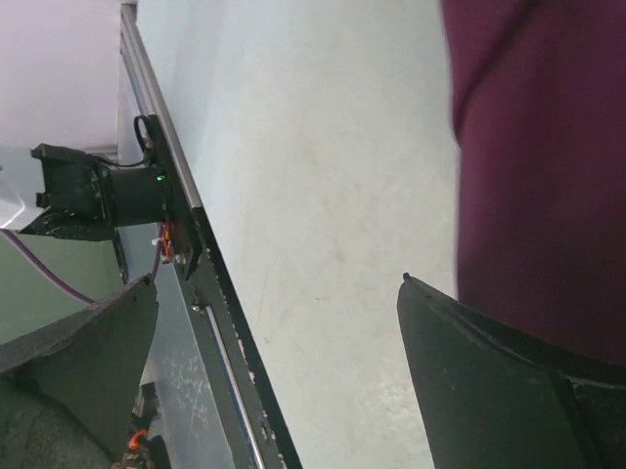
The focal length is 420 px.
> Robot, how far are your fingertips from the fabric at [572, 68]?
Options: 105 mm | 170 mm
105 mm
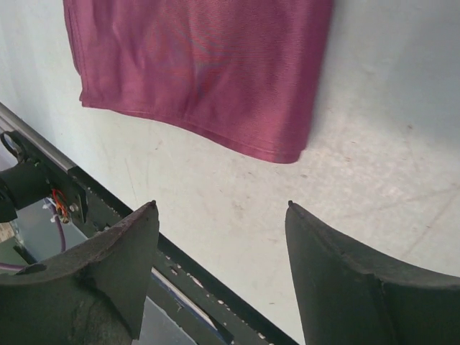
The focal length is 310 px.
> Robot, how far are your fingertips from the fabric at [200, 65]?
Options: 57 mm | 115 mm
115 mm
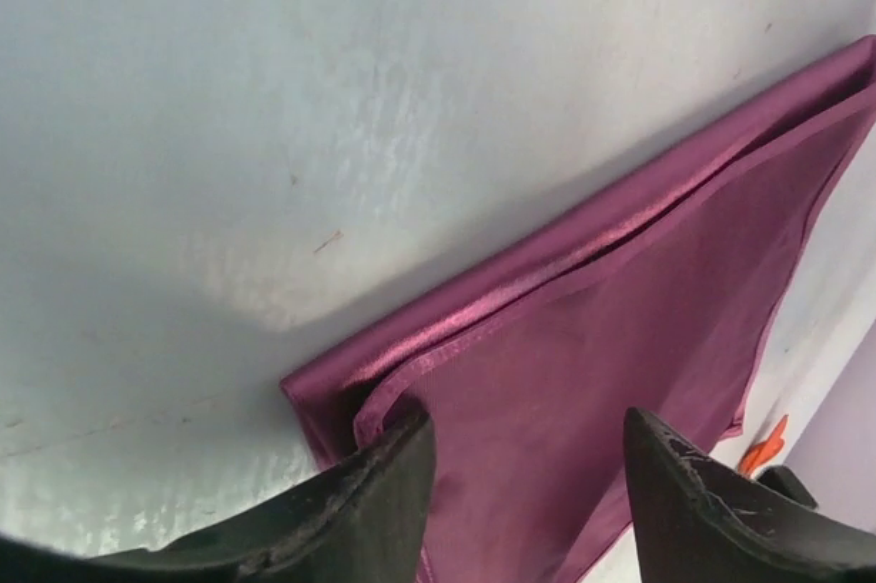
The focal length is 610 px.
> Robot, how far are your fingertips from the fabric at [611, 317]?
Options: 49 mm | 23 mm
49 mm
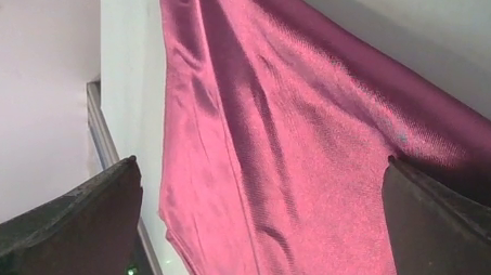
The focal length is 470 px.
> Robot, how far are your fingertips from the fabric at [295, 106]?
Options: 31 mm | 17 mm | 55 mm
55 mm
